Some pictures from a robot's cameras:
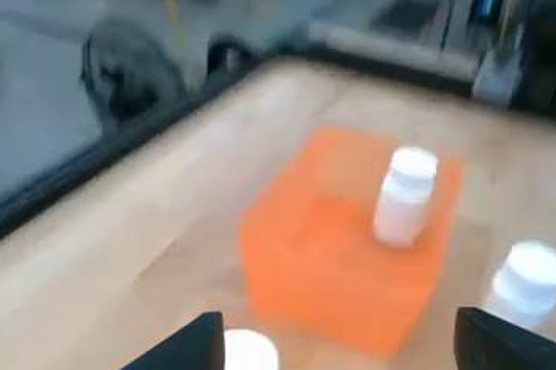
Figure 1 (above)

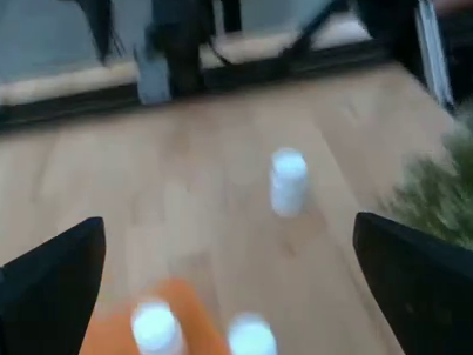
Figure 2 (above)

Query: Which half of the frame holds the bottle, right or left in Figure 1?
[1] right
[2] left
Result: 1
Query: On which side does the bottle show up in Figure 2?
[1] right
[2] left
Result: 2
